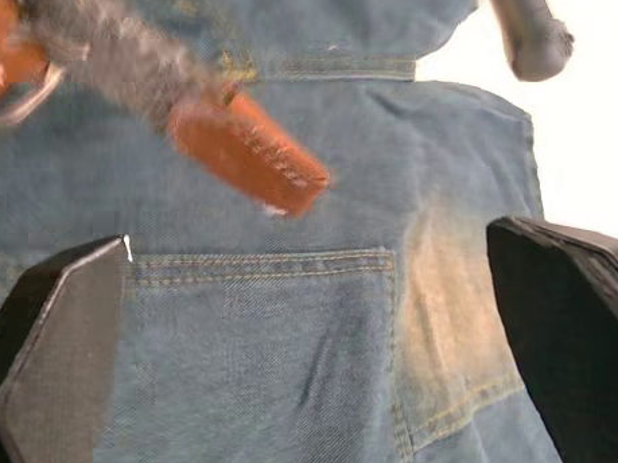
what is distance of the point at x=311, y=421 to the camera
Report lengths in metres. approx. 0.208 m
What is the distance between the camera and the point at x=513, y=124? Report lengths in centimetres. approx. 40.1 cm
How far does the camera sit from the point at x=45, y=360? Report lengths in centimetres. approx. 6.5 cm
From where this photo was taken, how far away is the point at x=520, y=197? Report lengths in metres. approx. 0.384 m
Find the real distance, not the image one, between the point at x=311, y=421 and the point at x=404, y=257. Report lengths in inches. approx. 3.8 in
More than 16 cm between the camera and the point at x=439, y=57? yes
